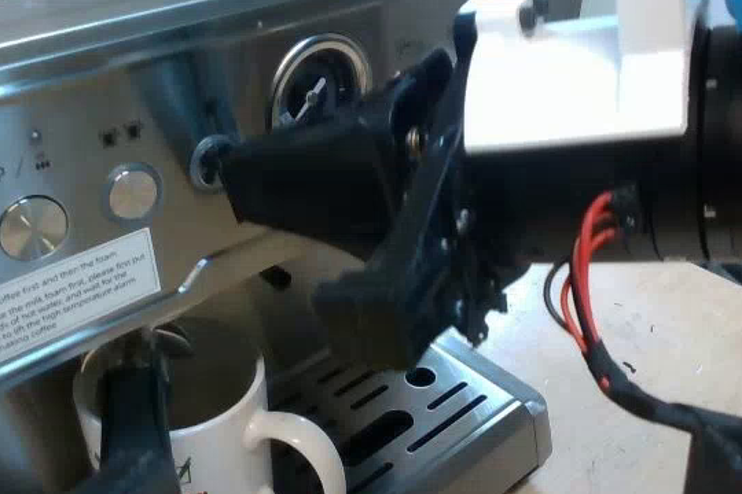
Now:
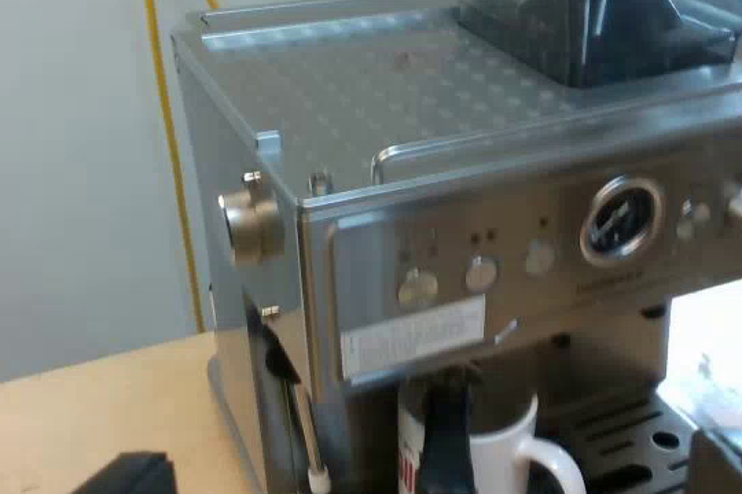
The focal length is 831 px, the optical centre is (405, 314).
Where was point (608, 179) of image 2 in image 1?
[291, 39]
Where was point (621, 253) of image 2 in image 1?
hidden
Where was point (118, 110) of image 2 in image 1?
out of view
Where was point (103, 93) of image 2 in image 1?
out of view
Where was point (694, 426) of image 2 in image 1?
[447, 354]
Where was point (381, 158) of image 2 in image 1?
out of view
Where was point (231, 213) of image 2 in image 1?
out of view
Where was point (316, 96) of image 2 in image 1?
out of view
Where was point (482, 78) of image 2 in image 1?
out of view
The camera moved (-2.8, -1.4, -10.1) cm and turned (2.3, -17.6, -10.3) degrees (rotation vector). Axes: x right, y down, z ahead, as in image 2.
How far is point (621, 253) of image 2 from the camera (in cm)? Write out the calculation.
Same point in image 1: hidden, so can't triangulate
Depth ≈ 39.5 cm
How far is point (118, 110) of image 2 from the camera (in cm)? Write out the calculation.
Same point in image 1: out of view, so can't triangulate
Depth ≈ 105.3 cm
